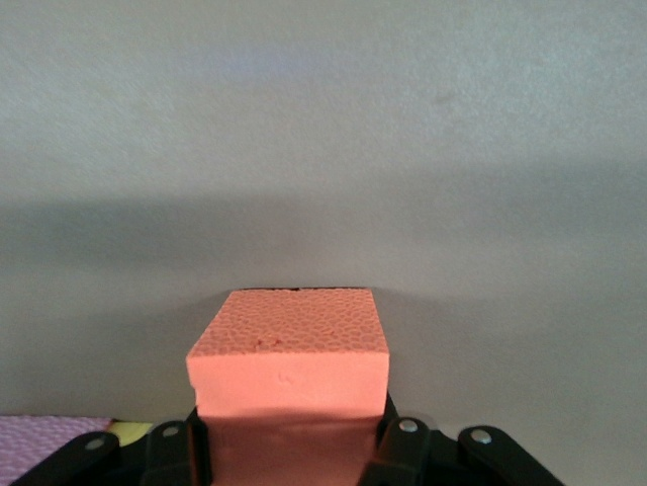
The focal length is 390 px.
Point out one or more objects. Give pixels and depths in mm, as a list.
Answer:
- orange block (290,390): 109 mm

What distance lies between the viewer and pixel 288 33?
152mm

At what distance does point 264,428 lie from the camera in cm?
11.2

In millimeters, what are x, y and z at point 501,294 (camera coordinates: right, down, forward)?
(78, 22, 173)

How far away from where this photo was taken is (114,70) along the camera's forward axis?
156 mm

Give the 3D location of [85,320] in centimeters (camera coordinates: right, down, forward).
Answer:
(-11.1, 3.5, 17.9)

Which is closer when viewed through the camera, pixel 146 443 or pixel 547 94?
pixel 146 443

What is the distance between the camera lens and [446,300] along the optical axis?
0.174m

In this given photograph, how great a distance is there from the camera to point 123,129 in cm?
16.0

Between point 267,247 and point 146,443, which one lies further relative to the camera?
point 267,247

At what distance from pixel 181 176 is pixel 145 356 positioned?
87 millimetres

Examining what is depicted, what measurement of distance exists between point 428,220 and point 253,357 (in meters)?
0.096

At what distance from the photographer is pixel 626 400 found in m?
0.183

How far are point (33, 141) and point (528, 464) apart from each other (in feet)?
0.685

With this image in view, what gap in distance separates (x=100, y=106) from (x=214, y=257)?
3.03 inches

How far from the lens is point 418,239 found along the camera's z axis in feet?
0.551

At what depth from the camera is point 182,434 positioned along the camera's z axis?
4.35 inches

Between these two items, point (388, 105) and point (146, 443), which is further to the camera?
point (388, 105)
